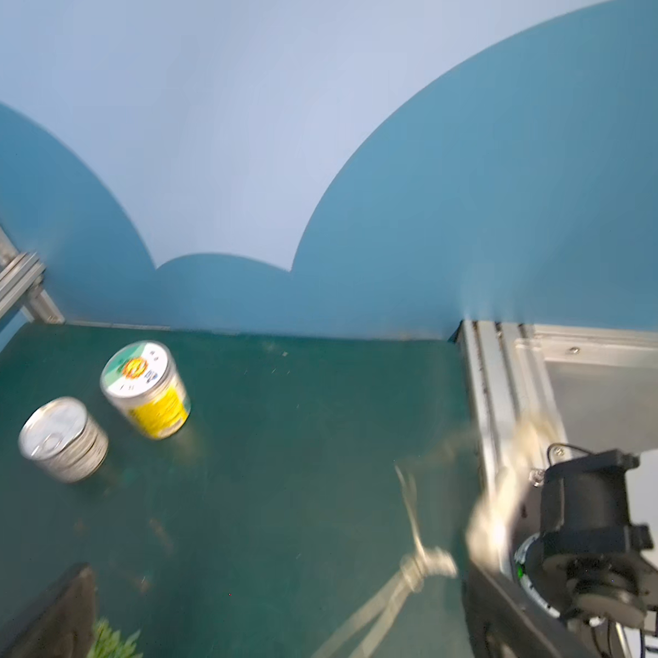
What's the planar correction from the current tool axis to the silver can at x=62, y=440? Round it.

left by 24 cm and down by 18 cm

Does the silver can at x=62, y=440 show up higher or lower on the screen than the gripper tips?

higher

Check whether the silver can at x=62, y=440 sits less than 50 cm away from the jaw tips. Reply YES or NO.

YES

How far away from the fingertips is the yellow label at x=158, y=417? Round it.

37 cm

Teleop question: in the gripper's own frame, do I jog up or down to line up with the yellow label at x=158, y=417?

down

